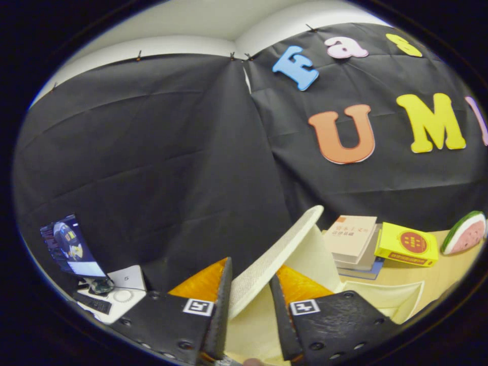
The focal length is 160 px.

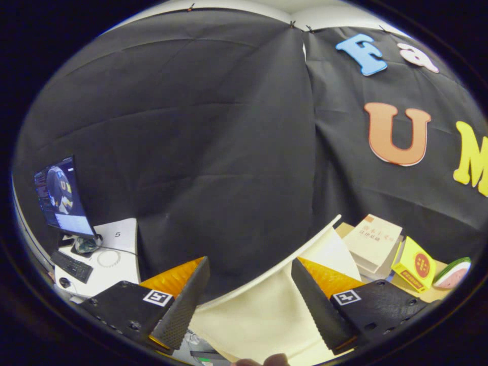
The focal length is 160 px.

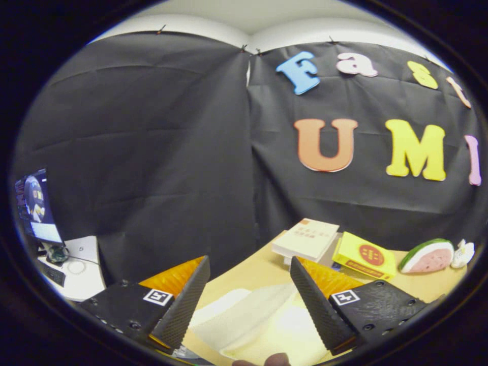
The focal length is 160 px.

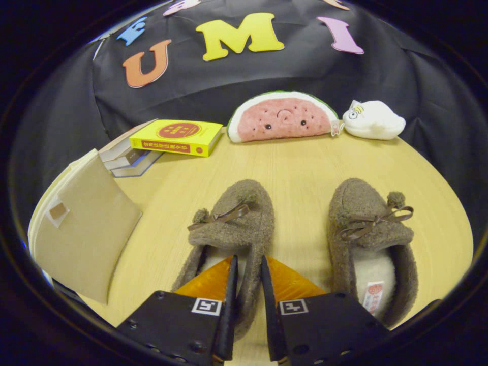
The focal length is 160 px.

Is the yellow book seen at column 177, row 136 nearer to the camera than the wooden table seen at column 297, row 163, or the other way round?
wooden table
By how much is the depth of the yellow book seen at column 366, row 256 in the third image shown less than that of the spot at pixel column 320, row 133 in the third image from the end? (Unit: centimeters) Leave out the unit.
43.7
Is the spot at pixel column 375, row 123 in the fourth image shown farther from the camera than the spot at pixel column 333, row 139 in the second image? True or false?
false
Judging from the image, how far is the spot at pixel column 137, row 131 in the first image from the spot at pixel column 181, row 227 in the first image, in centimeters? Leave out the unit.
58.6
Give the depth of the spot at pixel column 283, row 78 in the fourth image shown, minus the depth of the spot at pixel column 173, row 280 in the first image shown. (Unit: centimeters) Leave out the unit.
-15.8
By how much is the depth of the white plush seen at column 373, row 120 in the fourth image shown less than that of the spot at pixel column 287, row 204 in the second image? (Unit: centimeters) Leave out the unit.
55.4
